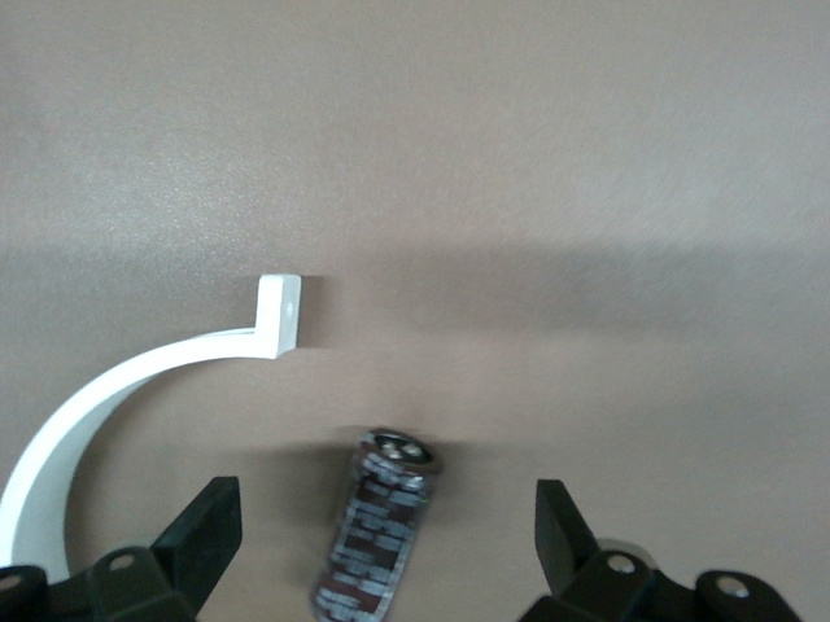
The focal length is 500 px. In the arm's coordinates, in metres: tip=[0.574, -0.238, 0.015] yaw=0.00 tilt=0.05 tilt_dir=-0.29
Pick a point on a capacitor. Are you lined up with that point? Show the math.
Capacitor: pixel (396, 469)
Spot straight below the gripper: (387, 506)
Gap right in the picture ≈ 0.003 m
Gap up in the picture ≈ 0.016 m
Picture right, in the arm's axes = (cos(yaw), sin(yaw)) = (cos(0.00), sin(0.00)) = (1.000, 0.000)
Picture up, in the arm's axes = (-sin(yaw), cos(yaw)) = (0.000, 1.000)
Move = gap right · picture right + gap up · picture up = 0.003 · (1.000, 0.000) + 0.016 · (0.000, 1.000) = (0.003, 0.016) m
New position = tip + move = (0.574, -0.238) + (0.003, 0.016) = (0.577, -0.222) m
Length of the move = √(0.003² + 0.016²) = 0.016 m
Lined up (within 0.02 m)? 0.016 < 0.02, so yes
